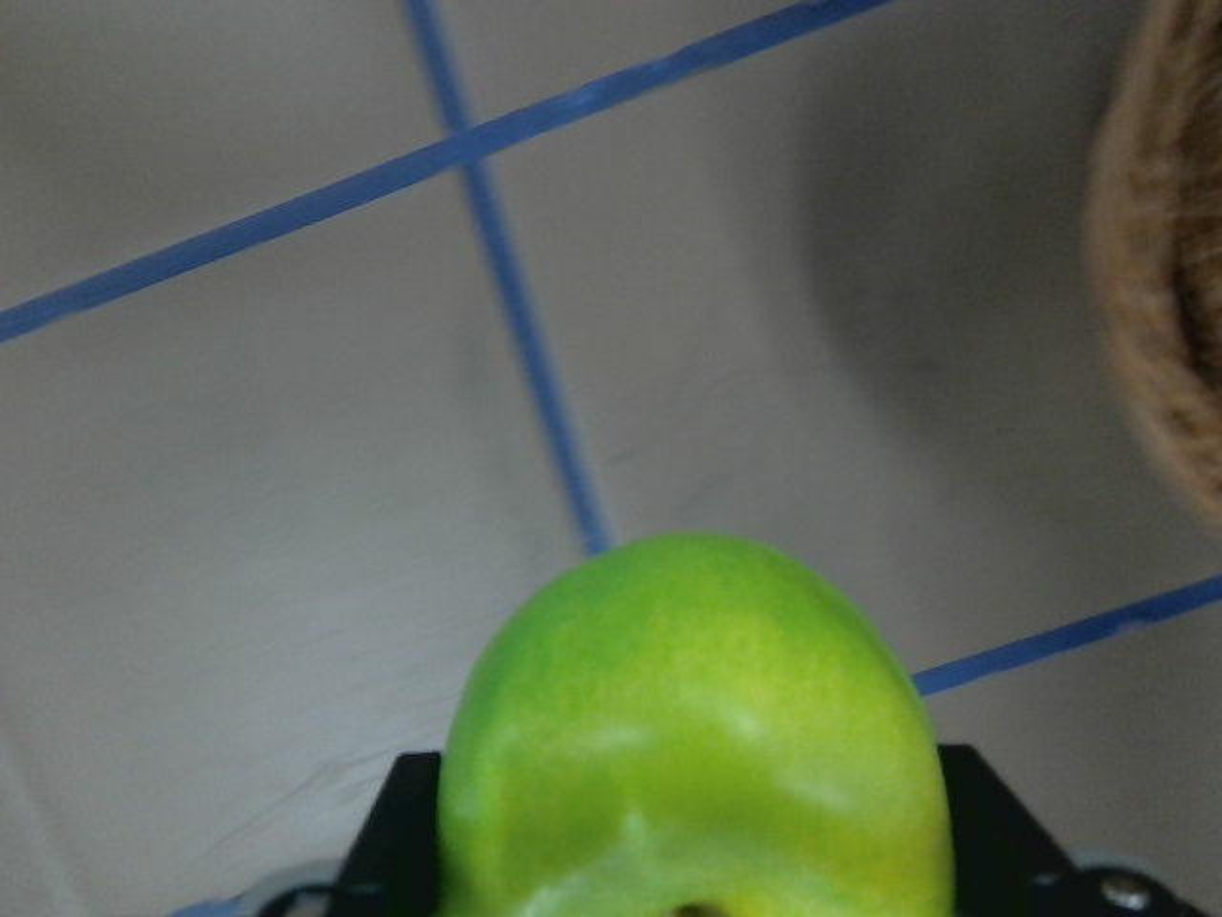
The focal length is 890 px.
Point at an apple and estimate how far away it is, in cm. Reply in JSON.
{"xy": [690, 736], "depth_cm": 13.0}
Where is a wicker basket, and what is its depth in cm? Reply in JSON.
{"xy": [1156, 170], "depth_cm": 28.9}
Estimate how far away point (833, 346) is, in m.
0.314
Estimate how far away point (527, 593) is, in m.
0.331
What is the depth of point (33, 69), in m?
0.298
